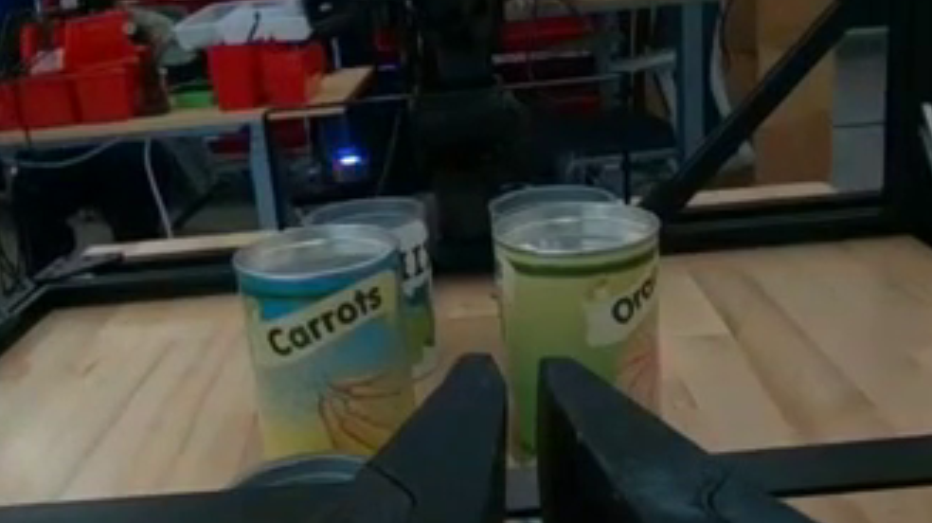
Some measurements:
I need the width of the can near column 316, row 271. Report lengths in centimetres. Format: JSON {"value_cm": 5.9}
